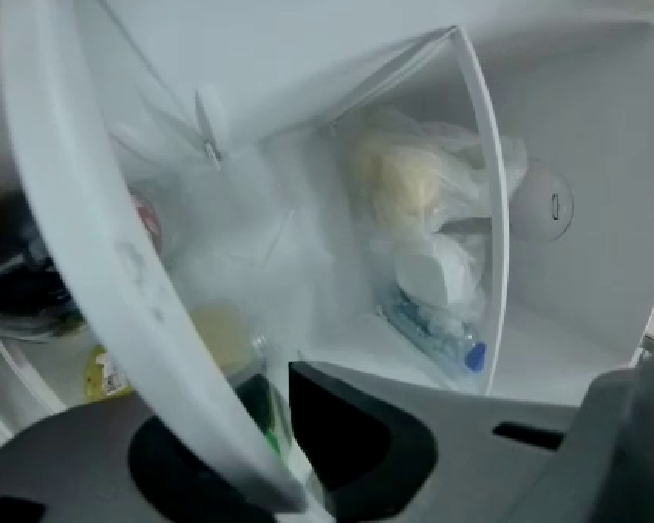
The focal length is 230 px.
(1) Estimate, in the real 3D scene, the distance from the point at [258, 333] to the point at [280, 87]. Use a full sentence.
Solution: Taking depth into account, the point at [258, 333] and the point at [280, 87] are 15.6 inches apart.
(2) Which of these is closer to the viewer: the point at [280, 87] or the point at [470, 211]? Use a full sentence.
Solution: Of the point at [280, 87] and the point at [470, 211], the camera is closer to the point at [280, 87].
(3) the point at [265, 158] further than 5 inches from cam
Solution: Yes
